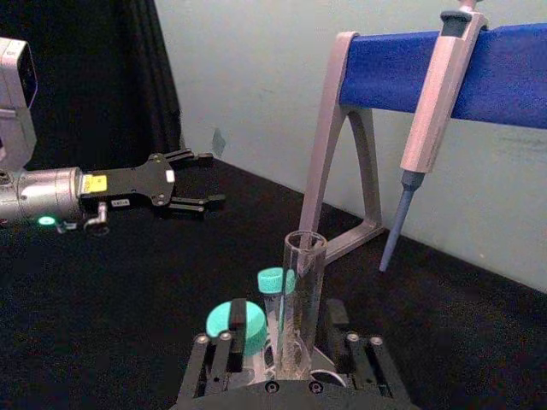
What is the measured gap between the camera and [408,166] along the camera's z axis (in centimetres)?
27.1

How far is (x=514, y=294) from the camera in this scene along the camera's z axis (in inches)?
14.60

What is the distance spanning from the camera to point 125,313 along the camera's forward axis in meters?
0.376

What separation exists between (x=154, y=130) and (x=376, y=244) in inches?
28.35

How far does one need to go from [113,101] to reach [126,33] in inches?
6.90

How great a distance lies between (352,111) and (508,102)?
0.556ft

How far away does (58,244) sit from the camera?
522 mm

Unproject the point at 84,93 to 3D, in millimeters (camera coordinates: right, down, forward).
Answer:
(-472, -282, 842)

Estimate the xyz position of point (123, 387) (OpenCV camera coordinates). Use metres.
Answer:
(-0.129, 0.160, 0.292)

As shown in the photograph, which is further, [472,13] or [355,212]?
[355,212]

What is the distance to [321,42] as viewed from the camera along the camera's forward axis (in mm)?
504

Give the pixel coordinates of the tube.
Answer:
(301,291)

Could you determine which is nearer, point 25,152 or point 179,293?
point 25,152

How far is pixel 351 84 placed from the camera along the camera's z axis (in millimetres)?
345

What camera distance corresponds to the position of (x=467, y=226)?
421 millimetres

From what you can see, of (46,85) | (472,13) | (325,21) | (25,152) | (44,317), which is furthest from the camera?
(46,85)

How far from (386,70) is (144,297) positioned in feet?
1.185

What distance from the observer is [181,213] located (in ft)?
1.179
